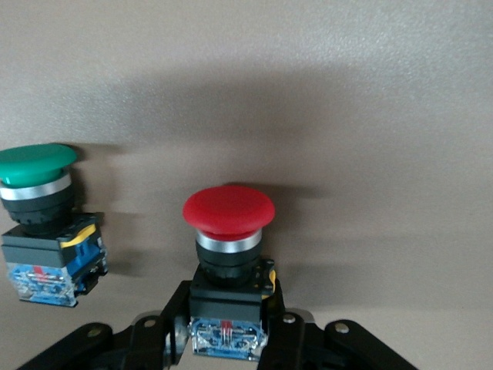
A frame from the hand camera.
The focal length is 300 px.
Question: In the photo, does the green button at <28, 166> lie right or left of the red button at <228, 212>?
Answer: left

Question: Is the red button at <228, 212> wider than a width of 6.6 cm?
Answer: no

